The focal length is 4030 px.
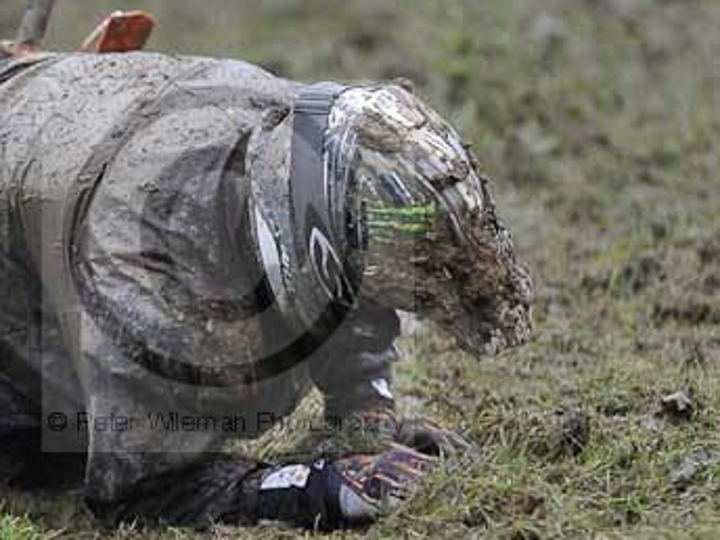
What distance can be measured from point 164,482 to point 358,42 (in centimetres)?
729

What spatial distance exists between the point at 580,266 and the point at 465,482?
10.7 feet

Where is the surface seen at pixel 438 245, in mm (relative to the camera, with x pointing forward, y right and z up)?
(7270, 141, 43)

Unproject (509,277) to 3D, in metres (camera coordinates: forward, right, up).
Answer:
(7.48, 0.28, -0.01)

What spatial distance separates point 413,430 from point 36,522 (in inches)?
33.2

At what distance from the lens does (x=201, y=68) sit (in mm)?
8142

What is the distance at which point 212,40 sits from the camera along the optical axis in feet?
52.3

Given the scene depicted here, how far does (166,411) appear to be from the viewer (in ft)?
24.7

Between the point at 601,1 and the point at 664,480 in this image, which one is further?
the point at 601,1

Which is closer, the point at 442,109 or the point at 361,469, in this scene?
the point at 361,469

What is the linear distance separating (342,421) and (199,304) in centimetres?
88

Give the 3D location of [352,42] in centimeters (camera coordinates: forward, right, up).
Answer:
(1500, -3, 84)

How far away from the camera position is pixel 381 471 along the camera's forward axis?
7.70 metres

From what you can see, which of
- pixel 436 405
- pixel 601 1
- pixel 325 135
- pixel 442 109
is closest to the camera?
pixel 325 135

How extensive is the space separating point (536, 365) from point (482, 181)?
2006 millimetres

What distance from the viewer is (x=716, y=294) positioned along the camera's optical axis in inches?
395

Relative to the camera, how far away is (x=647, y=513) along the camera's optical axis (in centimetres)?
717

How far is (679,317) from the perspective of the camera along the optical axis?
9.85 meters

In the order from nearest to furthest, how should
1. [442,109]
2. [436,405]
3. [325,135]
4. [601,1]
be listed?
[325,135]
[436,405]
[442,109]
[601,1]

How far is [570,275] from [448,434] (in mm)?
2645

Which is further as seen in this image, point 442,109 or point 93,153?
point 442,109

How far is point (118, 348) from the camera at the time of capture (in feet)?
24.0
